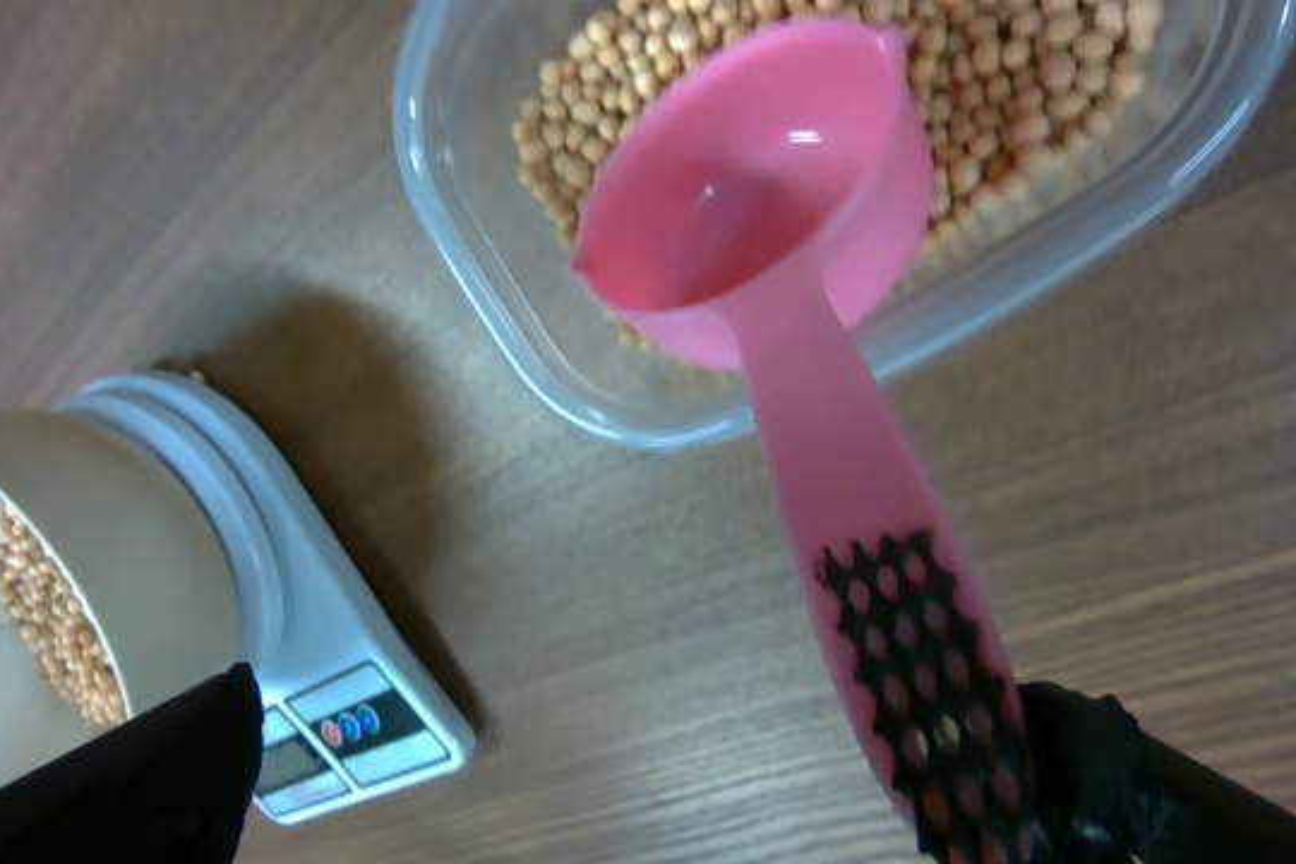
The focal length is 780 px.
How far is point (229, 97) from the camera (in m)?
0.28
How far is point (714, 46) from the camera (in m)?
0.18
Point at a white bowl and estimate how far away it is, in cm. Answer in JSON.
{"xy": [109, 512], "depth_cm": 25.4}
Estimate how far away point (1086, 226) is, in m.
0.13
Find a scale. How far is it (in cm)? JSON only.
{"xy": [366, 730], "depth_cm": 33.5}
